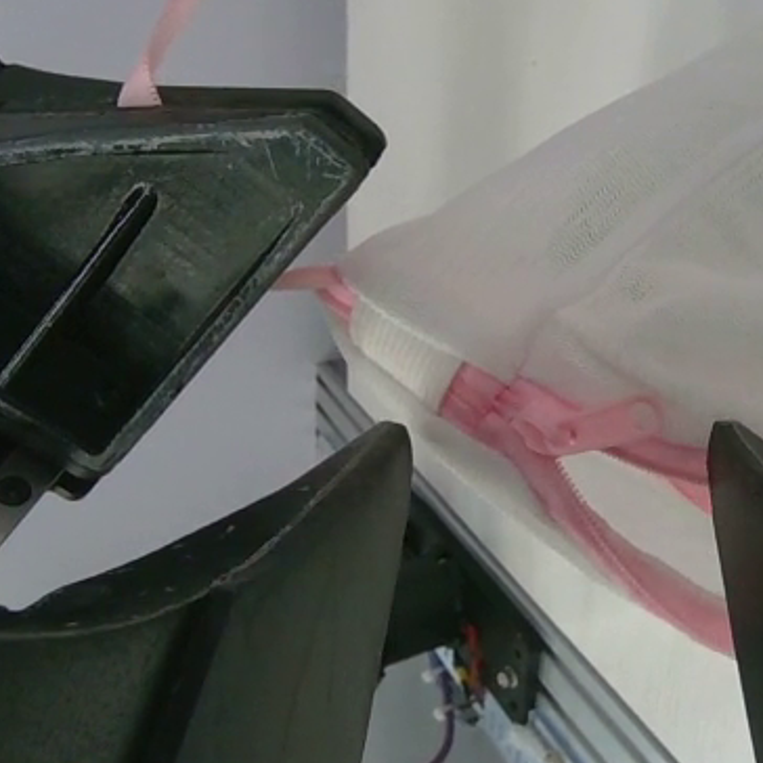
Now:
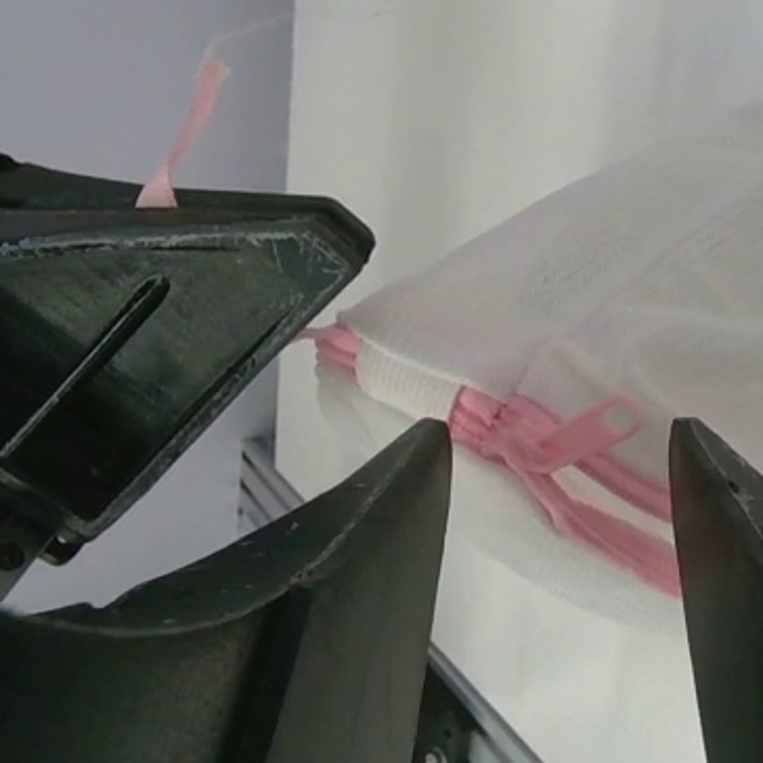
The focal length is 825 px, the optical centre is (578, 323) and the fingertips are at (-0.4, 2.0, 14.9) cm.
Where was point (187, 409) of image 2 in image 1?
[192, 335]
